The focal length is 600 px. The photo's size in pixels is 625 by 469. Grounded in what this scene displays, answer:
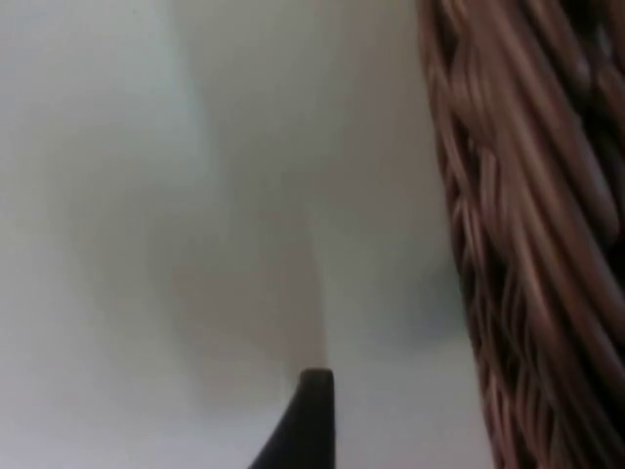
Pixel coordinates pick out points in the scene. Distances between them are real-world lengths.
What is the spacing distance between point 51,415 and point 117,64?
0.067 metres

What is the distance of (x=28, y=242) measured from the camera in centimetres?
10.8

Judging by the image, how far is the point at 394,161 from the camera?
129 mm

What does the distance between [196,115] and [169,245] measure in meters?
0.025

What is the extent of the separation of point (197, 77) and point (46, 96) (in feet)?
0.086

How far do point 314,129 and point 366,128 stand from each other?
0.038 ft

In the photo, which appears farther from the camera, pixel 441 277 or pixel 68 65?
pixel 441 277

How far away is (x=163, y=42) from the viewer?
0.109 metres

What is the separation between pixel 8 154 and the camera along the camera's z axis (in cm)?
10.5

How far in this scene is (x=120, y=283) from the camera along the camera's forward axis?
0.115 m

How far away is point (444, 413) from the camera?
0.147 m

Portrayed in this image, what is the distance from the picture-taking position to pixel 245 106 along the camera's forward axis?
116 mm

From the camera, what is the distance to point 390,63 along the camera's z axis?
125 millimetres

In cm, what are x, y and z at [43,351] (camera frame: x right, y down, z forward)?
(-5.1, 2.0, 11.3)

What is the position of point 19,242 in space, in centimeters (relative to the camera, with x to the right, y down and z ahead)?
(-5.3, 0.0, 10.8)

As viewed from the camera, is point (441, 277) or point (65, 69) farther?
point (441, 277)

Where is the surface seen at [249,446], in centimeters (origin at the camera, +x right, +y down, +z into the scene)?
(-1.4, 4.3, 13.0)

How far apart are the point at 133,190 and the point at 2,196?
0.071 feet

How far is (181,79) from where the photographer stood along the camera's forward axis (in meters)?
0.111
